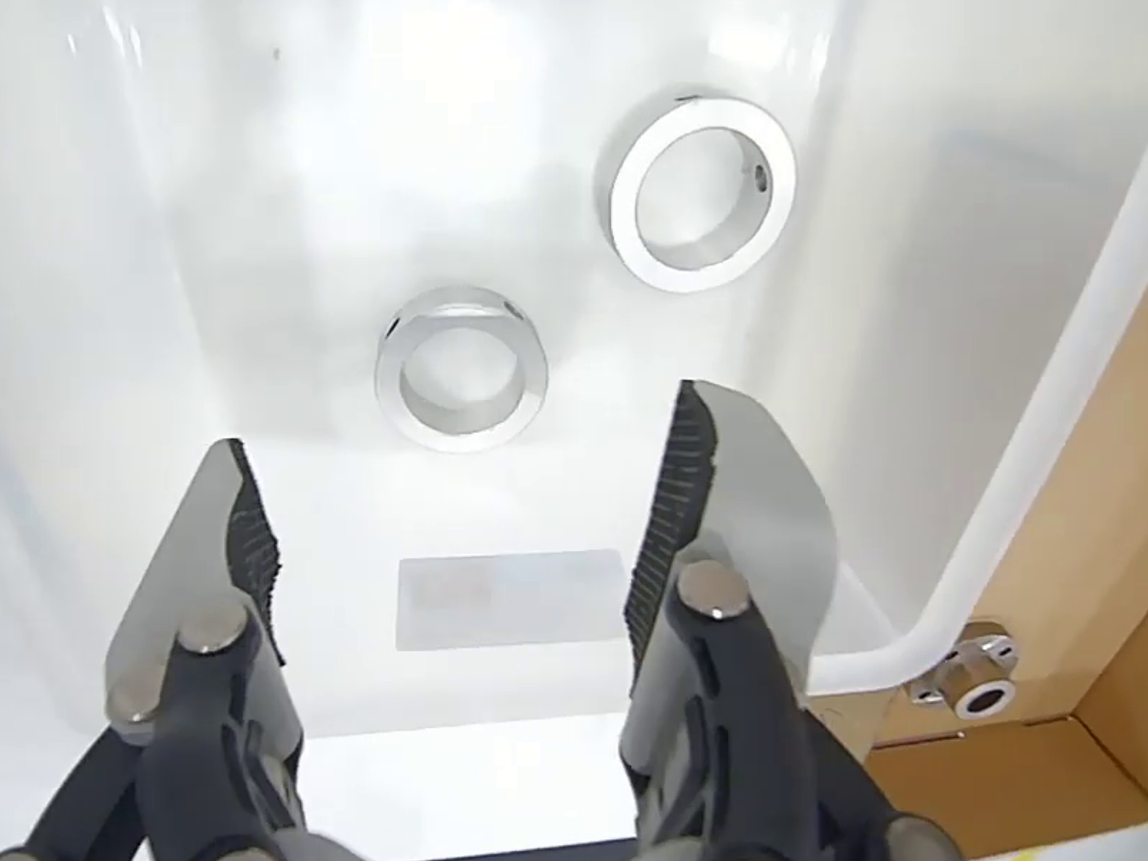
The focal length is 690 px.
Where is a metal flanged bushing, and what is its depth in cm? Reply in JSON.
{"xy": [441, 419], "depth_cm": 21.5}
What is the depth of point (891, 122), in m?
0.179
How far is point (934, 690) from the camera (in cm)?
32.9
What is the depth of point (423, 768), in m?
0.338
